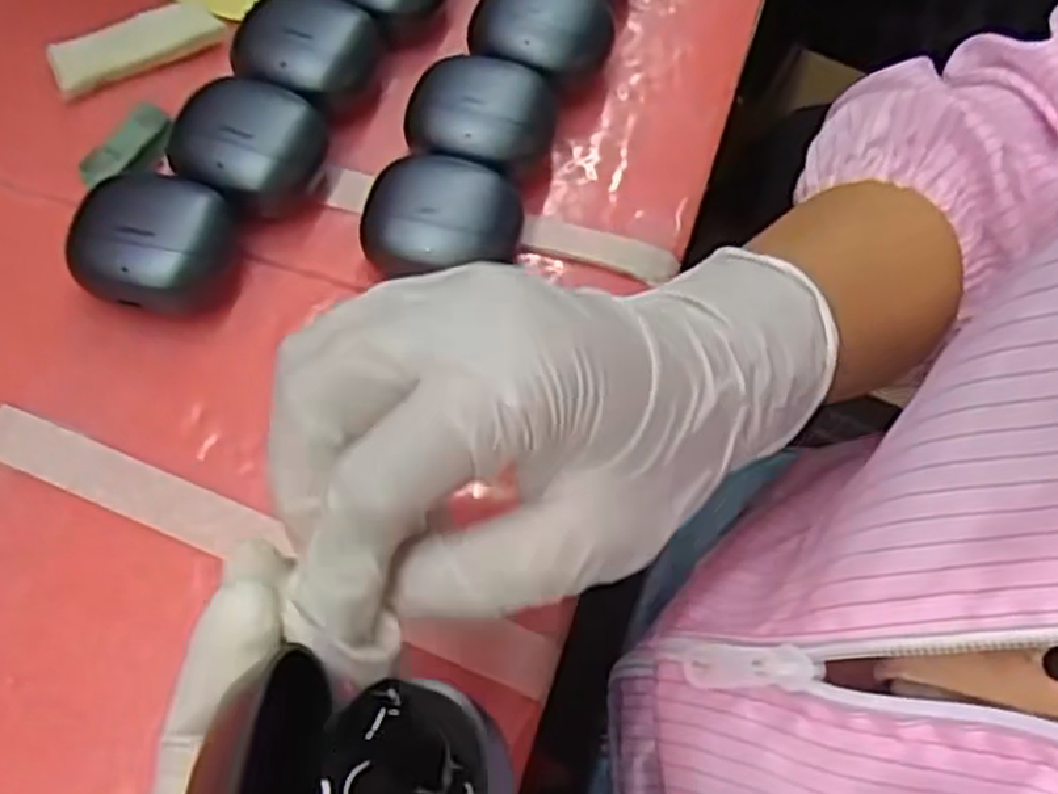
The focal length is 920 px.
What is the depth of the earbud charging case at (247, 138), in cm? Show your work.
Edge pixels: (182, 107), (317, 178)
Physical size: about 5.8 cm
Apparent size = sqrt((317 - 182)^2 + (178 - 107)^2) = 153 px
Distance from the camera = focal length * physical size / apparent size = 920 * 5.8 / 153 = 34.9 cm
